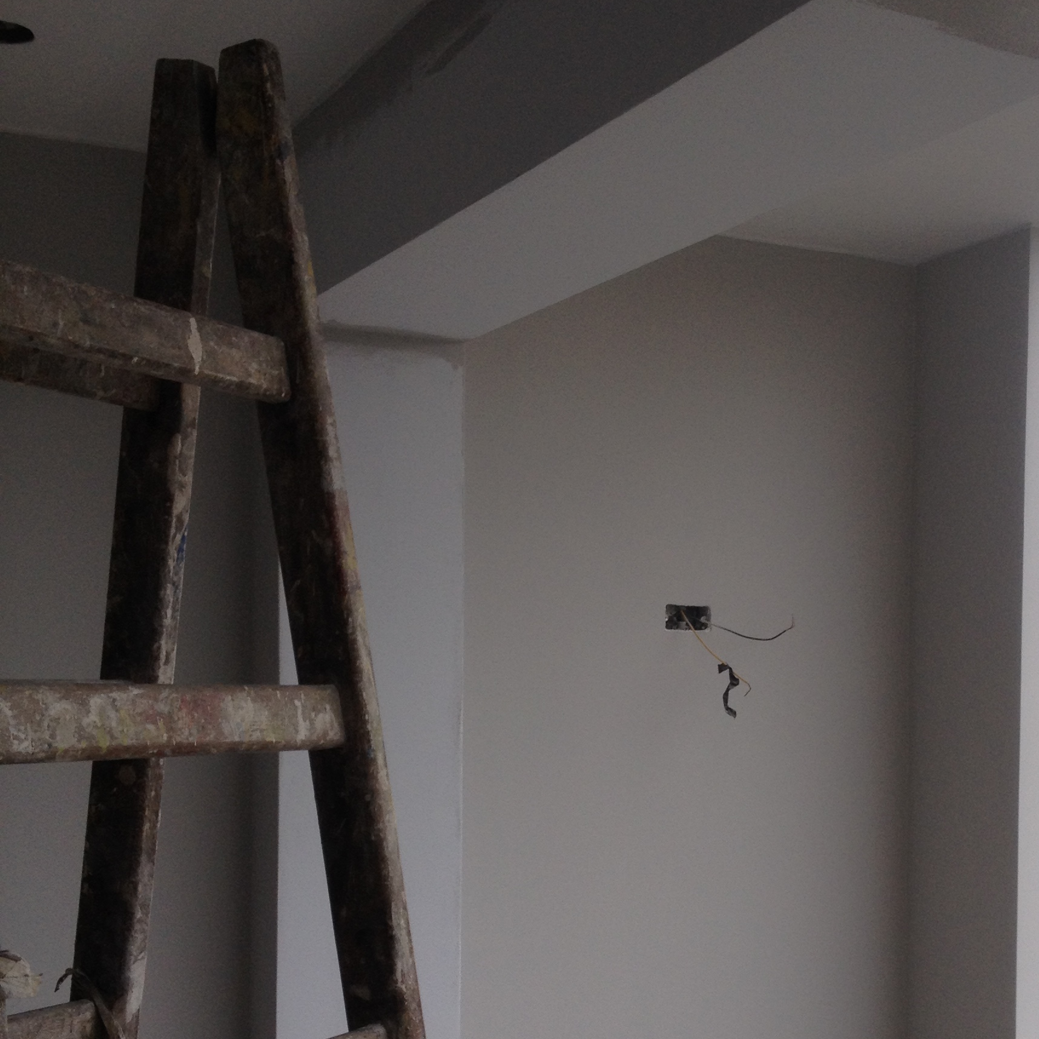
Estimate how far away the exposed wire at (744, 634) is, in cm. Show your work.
Endpoints: (716, 627), (794, 622)
Real size ≈ 15.7 cm
Apparent size = √((794 − 716)² + (627 − 622)²) = 78 px
Focal length ≈ 2000 px
Depth = focal length × real size ÷ apparent size = 2000 × 15.7 ÷ 78 = 402.6 cm
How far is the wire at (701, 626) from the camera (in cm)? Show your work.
Endpoints: (667, 612), (735, 710)
Real size ≈ 23.5 cm
Apparent size = √((735 − 667)² + (710 − 612)²) = 119 px
Depth = focal length × real size ÷ apparent size = 2000 × 23.5 ÷ 119 = 395.0 cm
